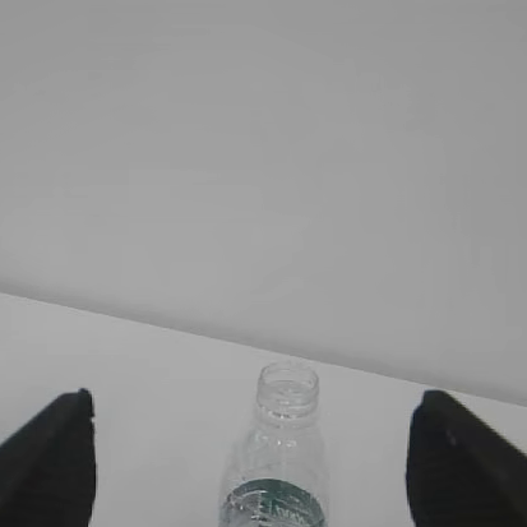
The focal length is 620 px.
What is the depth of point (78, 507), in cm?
10.8
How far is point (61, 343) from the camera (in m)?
0.634
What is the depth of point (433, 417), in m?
0.105
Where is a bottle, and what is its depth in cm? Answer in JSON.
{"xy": [274, 523], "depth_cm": 31.3}
